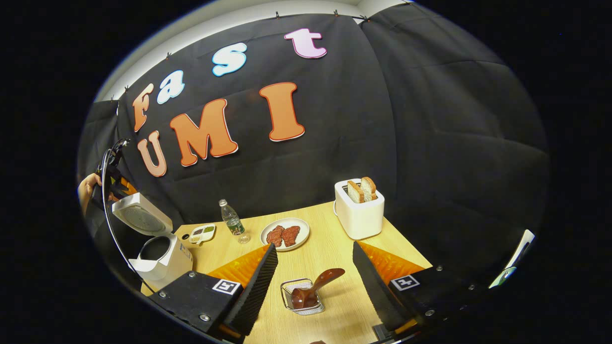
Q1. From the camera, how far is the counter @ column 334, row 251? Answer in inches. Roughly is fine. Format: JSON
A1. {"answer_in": 17}

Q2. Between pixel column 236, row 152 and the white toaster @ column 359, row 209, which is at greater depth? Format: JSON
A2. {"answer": "pixel column 236, row 152"}

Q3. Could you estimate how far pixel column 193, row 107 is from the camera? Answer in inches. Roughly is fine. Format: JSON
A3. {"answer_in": 22}

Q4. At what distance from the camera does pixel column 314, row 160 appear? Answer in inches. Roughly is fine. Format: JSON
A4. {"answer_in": 29}

